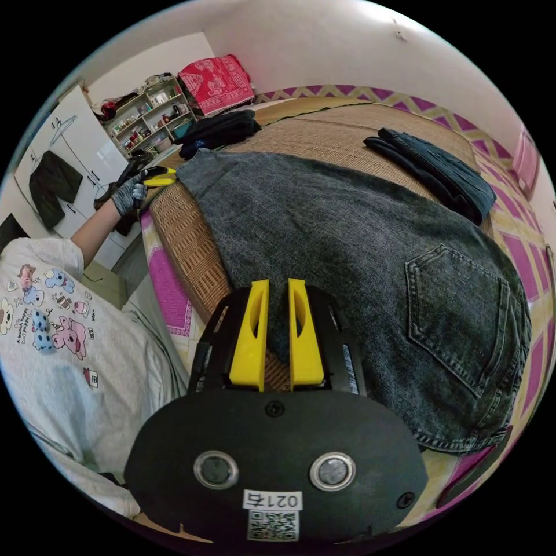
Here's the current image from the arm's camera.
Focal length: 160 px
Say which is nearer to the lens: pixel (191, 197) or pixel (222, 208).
pixel (222, 208)
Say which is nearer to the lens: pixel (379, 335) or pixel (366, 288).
pixel (379, 335)
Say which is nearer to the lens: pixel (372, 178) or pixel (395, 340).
pixel (395, 340)
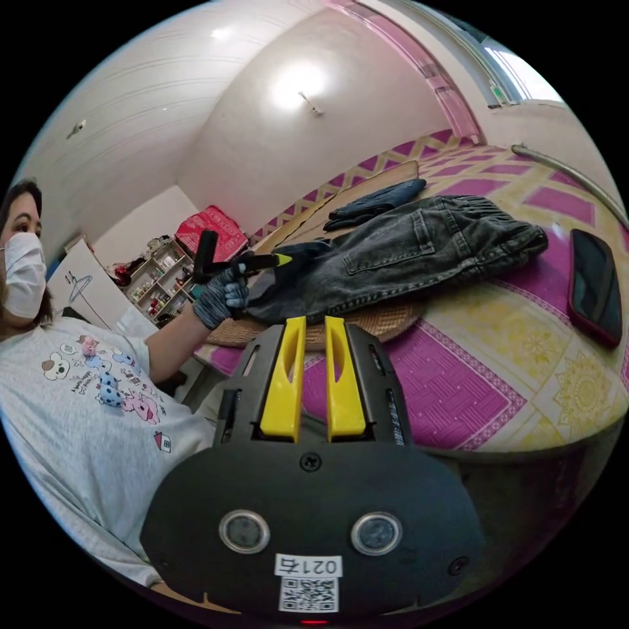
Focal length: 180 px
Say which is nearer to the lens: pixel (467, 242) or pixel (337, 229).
pixel (467, 242)
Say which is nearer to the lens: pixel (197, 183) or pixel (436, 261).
pixel (436, 261)
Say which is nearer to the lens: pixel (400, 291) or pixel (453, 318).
pixel (453, 318)
